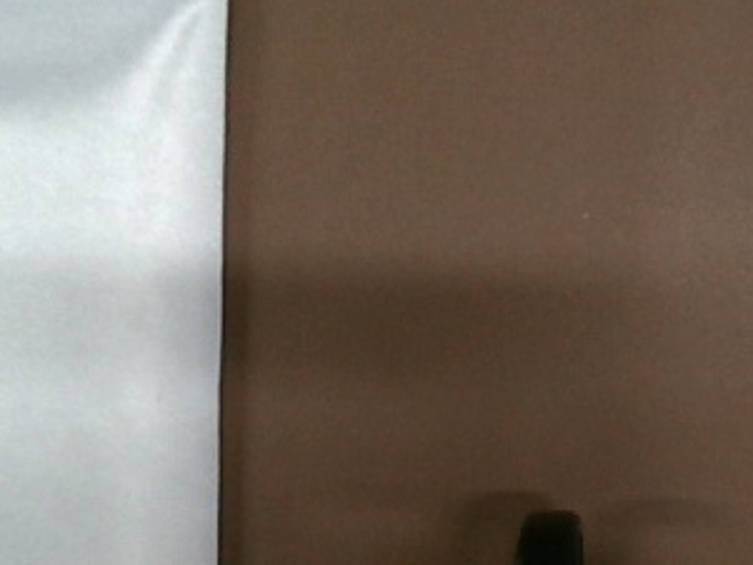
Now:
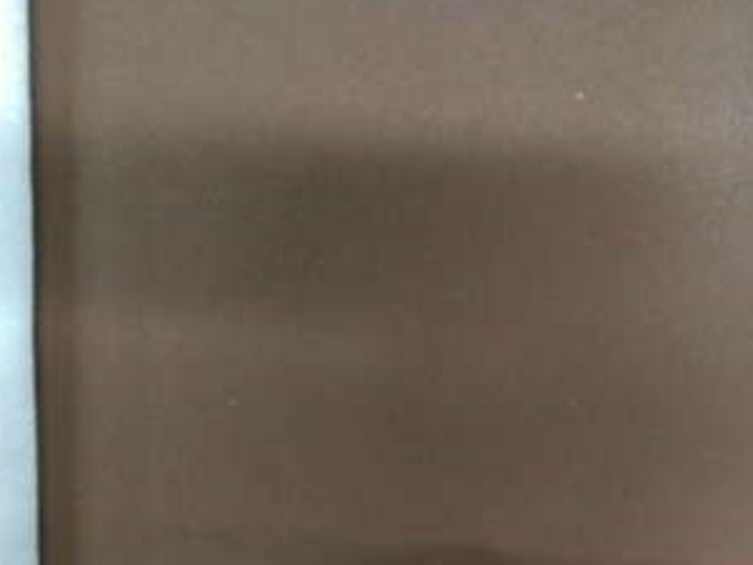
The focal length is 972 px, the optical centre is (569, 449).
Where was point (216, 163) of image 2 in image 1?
[344, 269]
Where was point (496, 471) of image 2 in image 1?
[538, 470]
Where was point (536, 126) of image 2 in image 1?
[557, 236]
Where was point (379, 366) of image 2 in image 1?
[456, 400]
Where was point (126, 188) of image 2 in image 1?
[284, 288]
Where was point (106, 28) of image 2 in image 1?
[272, 185]
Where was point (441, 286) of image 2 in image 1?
[497, 344]
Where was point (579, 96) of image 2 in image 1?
[585, 215]
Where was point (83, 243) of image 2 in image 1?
[254, 326]
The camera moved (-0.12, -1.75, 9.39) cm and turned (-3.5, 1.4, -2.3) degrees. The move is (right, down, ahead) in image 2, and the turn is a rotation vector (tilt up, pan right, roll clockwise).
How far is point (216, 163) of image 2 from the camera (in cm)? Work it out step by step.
In image 1: (344, 269)
Lens distortion: small
With the camera's turn undone = (344, 269) rotated by (3.5, -1.4, 2.3) degrees = (324, 196)
Shift in x = 324 - 216 = 108 px
Pixels from centre = 324 - 569 = -245 px
Depth = (focal length * move right - pixels from centre * move ahead) / shift = (972 * (-0.12) - (-245) * 9.39) / 108 = (-116.64 - (-2300.55)) / 108 = 2183.91 / 108 = 20.2 cm
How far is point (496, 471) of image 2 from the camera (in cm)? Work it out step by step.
In image 1: (538, 470)
Lens distortion: small
With the camera's turn undone = (538, 470) rotated by (3.5, -1.4, 2.3) degrees = (515, 409)
Shift in y = 409 - 471 = -62 px
Pixels from centre = 409 - 449 = -40 px
Depth = (focal length * move down - pixels from centre * move ahead) / shift = (972 * (-1.75) - (-40) * 9.39) / (-62) = (-1701 - (-375.6)) / (-62) = -1325.4 / (-62) = 21.4 cm
